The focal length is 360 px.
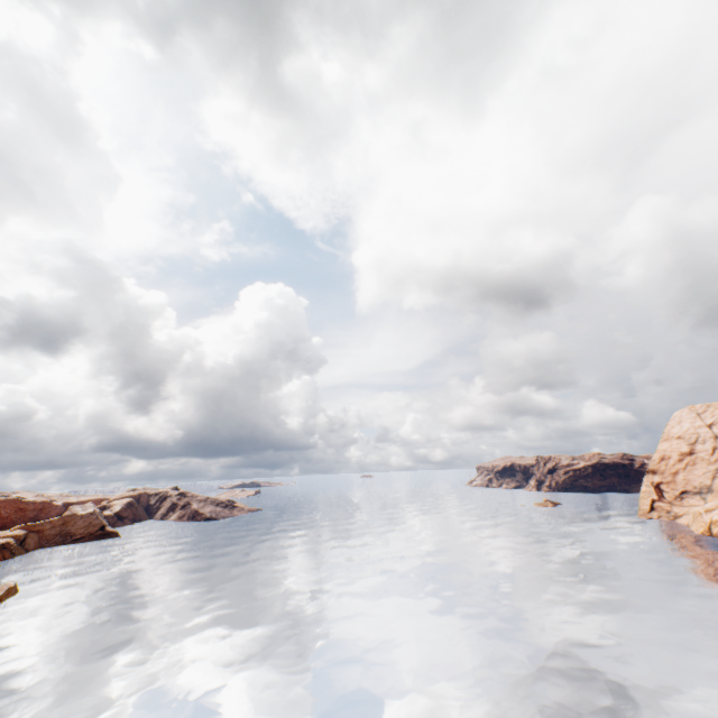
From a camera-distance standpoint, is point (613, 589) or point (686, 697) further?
point (613, 589)

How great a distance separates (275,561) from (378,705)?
4461cm

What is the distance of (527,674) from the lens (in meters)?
28.8

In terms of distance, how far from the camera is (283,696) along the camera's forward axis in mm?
27594

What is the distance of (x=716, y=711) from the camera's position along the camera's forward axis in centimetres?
2384

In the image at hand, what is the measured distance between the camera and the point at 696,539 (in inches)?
2650

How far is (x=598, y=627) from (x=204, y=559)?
64.8m

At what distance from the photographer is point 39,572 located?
6581cm

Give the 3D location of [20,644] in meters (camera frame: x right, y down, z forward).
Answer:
(-35.89, 30.30, 38.09)

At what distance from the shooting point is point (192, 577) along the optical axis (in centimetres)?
5872

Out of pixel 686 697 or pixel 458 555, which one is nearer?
pixel 686 697

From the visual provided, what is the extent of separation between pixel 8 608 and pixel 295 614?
40681 millimetres

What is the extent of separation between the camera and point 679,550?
6062 centimetres

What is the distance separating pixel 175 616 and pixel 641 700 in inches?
1824

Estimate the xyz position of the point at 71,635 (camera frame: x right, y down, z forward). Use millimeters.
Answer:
(-31787, 30548, 39656)

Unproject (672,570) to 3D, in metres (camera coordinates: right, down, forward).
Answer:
(44.60, 30.08, 51.06)

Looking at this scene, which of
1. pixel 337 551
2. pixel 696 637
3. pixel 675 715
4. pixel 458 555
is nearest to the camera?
pixel 675 715

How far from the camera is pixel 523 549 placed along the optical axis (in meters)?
66.0

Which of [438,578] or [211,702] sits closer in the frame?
[211,702]

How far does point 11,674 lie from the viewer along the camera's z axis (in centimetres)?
3238

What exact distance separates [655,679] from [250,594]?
44588mm

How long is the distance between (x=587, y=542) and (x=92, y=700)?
76695mm

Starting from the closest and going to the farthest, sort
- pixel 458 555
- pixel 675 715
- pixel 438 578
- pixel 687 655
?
pixel 675 715 → pixel 687 655 → pixel 438 578 → pixel 458 555
